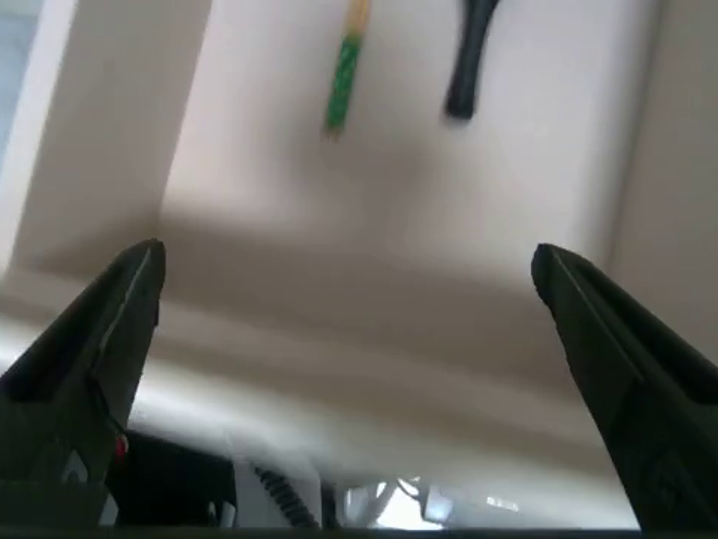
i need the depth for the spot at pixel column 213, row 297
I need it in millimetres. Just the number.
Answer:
367
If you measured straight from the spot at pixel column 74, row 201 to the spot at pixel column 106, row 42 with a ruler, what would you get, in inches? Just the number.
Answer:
3.7
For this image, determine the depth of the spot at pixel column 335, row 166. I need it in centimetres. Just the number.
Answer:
37.3
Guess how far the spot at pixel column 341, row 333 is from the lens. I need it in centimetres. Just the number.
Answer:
36.1
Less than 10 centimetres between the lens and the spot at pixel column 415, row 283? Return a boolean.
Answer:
False
